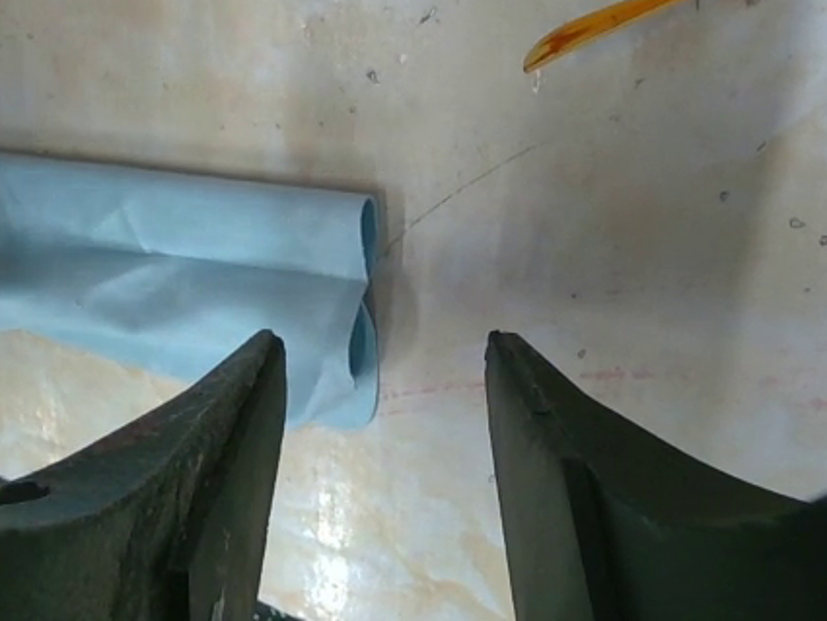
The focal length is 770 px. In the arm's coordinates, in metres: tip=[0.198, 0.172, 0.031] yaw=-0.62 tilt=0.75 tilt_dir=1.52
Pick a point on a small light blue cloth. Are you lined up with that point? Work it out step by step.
Small light blue cloth: pixel (150, 269)
Spot straight below the gripper: (437, 309)
Offset right in the image ≈ -0.076 m
Offset up in the image ≈ 0.000 m
Image right, in the arm's axes = (cos(yaw), sin(yaw)) = (cos(-0.62), sin(-0.62)) = (0.814, -0.581)
Image up, in the arm's axes = (-sin(yaw), cos(yaw)) = (0.581, 0.814)
Move = offset right × image right + offset up × image up = -0.076 × (0.814, -0.581) + 0.000 × (0.581, 0.814) = (-0.062, 0.044) m
New position = tip + move = (0.198, 0.172) + (-0.062, 0.044) = (0.136, 0.216) m
Length of the move = √((-0.062)² + 0.044²) = 0.076 m
Lined up (within 0.02 m)? 0.076 ≥ 0.02, so no
